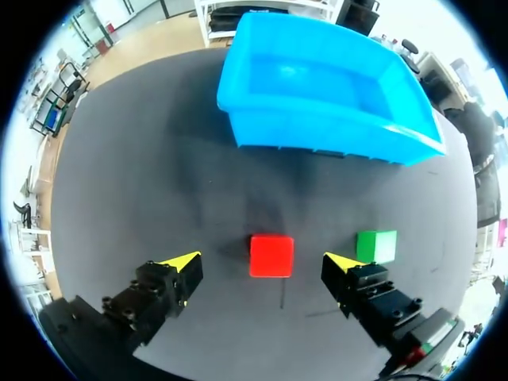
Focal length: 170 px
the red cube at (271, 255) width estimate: 1.2 inches
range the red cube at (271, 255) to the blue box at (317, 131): 3.7 inches
